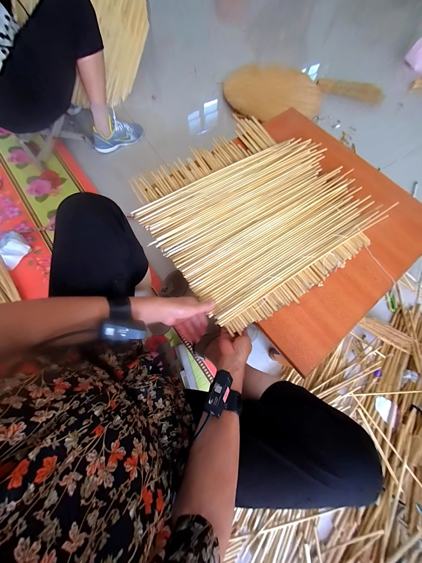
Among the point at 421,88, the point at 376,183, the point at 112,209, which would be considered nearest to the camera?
the point at 112,209

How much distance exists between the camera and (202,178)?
2.064 feet

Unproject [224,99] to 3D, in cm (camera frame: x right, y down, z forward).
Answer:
(7.8, -106.2, 114.8)

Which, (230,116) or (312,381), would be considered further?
(230,116)

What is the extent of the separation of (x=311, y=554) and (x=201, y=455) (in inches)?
25.17

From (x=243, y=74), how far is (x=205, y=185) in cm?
98.5

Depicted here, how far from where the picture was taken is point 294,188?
24.71 inches

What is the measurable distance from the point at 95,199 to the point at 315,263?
0.545 metres

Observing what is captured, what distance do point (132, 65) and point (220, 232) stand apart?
1.164 m

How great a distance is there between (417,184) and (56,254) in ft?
4.945

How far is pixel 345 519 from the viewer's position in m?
0.579

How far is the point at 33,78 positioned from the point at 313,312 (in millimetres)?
1158

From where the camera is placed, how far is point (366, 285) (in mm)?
548

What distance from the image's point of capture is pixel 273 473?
0.319 m

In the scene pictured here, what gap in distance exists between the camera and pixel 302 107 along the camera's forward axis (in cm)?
110.0

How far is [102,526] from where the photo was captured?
156 millimetres

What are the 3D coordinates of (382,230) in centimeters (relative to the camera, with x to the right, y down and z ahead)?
(51.8, -15.3, 59.4)

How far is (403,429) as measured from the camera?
2.062ft

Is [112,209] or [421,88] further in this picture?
[421,88]

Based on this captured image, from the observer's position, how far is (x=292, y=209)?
599mm

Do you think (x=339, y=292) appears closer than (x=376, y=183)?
Yes

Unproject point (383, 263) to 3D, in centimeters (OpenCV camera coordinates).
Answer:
(50.2, -5.3, 57.1)

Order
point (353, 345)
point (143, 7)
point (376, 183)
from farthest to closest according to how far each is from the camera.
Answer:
point (143, 7) → point (353, 345) → point (376, 183)
